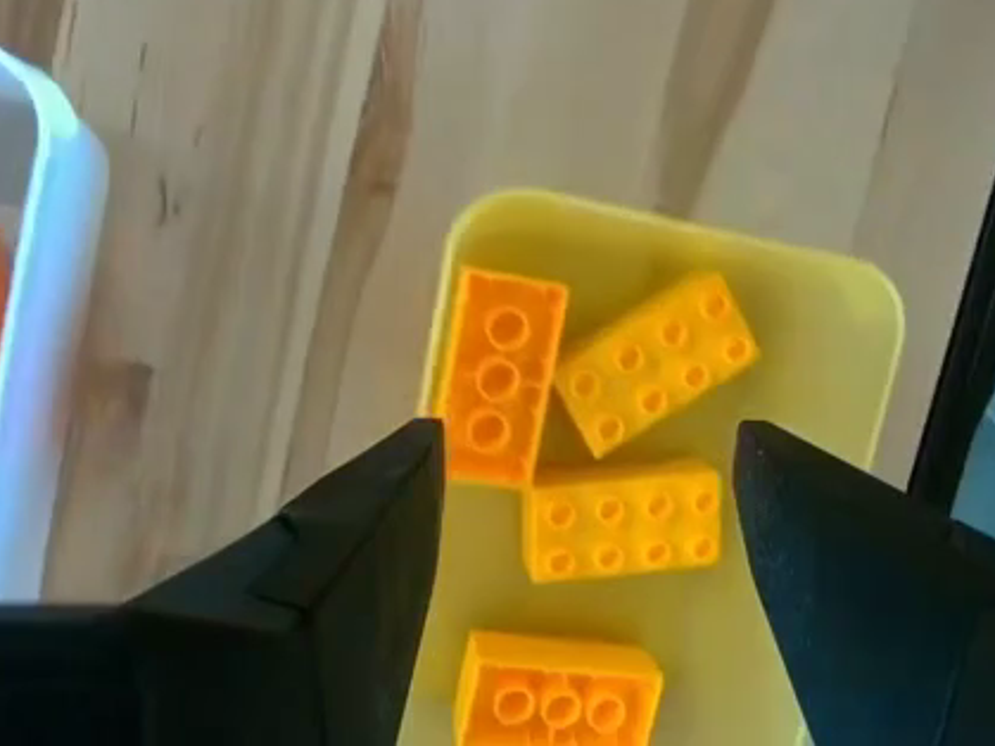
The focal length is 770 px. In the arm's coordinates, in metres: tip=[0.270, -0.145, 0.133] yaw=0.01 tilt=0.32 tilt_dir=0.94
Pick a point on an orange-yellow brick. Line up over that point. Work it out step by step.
Orange-yellow brick: pixel (613, 521)
Spot straight below the gripper: (489, 351)
Gap right in the image ≈ 0.041 m
Gap up in the image ≈ -0.057 m
Image right, in the arm's axes = (cos(yaw), sin(yaw)) = (cos(0.01), sin(0.01)) = (1.000, 0.010)
Image up, in the arm's axes = (-sin(yaw), cos(yaw)) = (-0.010, 1.000)
Move = gap right * image right + gap up * image up = 0.041 * (1.000, 0.010) + (-0.057) * (-0.010, 1.000) = (0.042, -0.057) m
New position = tip + move = (0.270, -0.145) + (0.042, -0.057) = (0.312, -0.202) m
Distance to move = sqrt(0.042^2 + (-0.057)^2) = 0.071 m
Lined up before the move (within 0.02 m)? 0.071 >= 0.02, so no
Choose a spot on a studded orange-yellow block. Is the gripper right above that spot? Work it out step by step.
Studded orange-yellow block: pixel (509, 307)
Spot straight below the gripper: (489, 351)
Gap right in the image ≈ 0.007 m
Gap up in the image ≈ 0.013 m
Image right, in the arm's axes = (cos(yaw), sin(yaw)) = (cos(0.01), sin(0.01)) = (1.000, 0.010)
Image up, in the arm's axes = (-sin(yaw), cos(yaw)) = (-0.010, 1.000)
Move = gap right * image right + gap up * image up = 0.007 * (1.000, 0.010) + 0.013 * (-0.010, 1.000) = (0.007, 0.013) m
New position = tip + move = (0.270, -0.145) + (0.007, 0.013) = (0.277, -0.132) m
Distance to move = sqrt(0.007^2 + 0.013^2) = 0.015 m
Lined up (within 0.02 m)? 0.015 < 0.02, so yes
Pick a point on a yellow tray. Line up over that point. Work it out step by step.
Yellow tray: pixel (820, 302)
Spot straight below the gripper: (489, 351)
Gap right in the image ≈ 0.104 m
Gap up in the image ≈ 0.013 m
Image right, in the arm's axes = (cos(yaw), sin(yaw)) = (cos(0.01), sin(0.01)) = (1.000, 0.010)
Image up, in the arm's axes = (-sin(yaw), cos(yaw)) = (-0.010, 1.000)
Move = gap right * image right + gap up * image up = 0.104 * (1.000, 0.010) + 0.013 * (-0.010, 1.000) = (0.104, 0.014) m
New position = tip + move = (0.270, -0.145) + (0.104, 0.014) = (0.374, -0.131) m
Distance to move = sqrt(0.104^2 + 0.014^2) = 0.105 m
Lined up before the move (within 0.02 m)? 0.105 >= 0.02, so no
